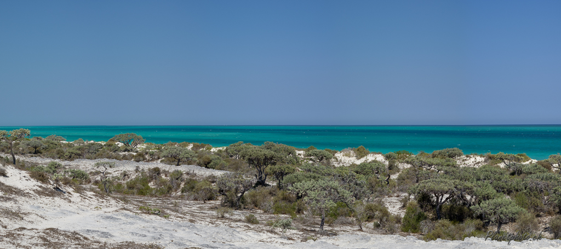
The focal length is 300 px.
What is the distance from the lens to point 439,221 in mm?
15234

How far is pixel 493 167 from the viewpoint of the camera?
949 inches

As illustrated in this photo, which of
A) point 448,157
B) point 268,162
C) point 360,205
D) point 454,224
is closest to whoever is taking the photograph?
point 454,224

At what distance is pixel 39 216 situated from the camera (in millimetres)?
12203

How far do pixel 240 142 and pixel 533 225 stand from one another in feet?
141

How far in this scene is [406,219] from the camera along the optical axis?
54.5ft

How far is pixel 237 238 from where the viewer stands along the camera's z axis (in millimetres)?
12820

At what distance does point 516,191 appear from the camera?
18.8 metres

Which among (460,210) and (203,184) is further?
(203,184)

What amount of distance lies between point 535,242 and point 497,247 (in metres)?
1.63

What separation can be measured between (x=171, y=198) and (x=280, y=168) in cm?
920

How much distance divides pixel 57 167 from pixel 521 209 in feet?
119

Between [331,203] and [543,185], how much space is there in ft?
46.6

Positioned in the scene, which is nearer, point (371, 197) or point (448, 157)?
point (371, 197)

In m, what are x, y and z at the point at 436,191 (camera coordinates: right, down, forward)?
(8.40, 3.63, 15.95)

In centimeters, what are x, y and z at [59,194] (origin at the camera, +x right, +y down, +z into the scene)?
(-1202, 378, 1609)

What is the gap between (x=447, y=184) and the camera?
15.9 meters

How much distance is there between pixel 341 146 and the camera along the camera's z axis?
78.6 m

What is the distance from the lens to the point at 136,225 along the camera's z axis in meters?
13.0

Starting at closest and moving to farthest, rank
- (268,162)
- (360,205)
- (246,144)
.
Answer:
1. (360,205)
2. (268,162)
3. (246,144)

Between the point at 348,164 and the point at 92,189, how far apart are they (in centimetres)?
2899

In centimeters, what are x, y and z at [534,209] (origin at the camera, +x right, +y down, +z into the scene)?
(1397, 469, 1625)

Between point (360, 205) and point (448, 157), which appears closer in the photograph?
point (360, 205)
